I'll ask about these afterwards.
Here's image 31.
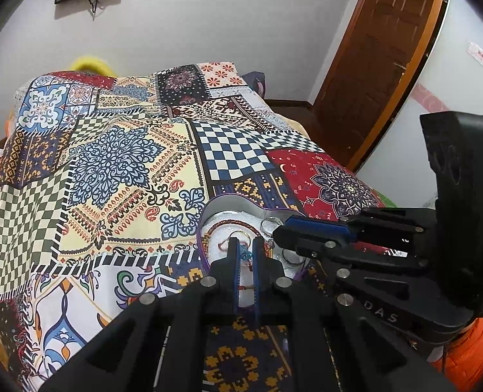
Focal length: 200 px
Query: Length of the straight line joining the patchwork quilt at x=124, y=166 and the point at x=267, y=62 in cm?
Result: approximately 160 centimeters
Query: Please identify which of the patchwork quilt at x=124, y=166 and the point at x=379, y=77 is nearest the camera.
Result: the patchwork quilt at x=124, y=166
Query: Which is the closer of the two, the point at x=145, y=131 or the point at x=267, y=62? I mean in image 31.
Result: the point at x=145, y=131
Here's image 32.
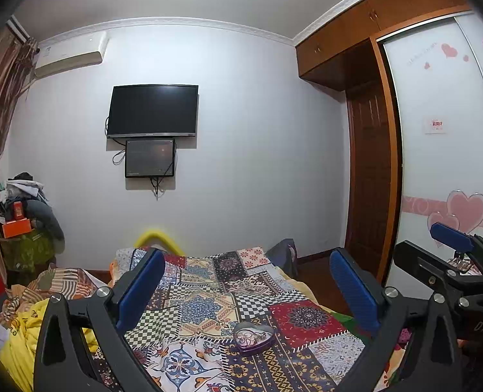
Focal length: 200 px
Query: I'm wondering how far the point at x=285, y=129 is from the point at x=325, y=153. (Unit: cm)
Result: approximately 56 centimeters
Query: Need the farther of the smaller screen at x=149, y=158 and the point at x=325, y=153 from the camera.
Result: the point at x=325, y=153
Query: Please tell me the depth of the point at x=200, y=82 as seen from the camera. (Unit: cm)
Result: approximately 150 centimeters
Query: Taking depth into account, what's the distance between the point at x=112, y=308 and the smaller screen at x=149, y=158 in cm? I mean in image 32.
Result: approximately 149 centimeters
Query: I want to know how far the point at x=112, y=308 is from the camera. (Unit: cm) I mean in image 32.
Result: approximately 6 centimeters
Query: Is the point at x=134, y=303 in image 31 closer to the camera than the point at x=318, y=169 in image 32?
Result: yep
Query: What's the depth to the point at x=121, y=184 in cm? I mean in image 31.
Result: approximately 18 centimeters
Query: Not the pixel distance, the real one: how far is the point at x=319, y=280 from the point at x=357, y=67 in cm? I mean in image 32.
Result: approximately 209 centimeters
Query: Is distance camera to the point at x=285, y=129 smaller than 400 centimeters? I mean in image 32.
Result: yep
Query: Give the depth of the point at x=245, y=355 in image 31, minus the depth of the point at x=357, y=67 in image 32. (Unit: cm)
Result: -122 centimeters
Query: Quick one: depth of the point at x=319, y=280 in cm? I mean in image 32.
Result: approximately 169 centimeters
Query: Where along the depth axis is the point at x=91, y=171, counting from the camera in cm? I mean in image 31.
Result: approximately 18 centimeters
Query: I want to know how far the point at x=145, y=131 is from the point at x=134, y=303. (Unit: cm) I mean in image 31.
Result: approximately 23 centimeters
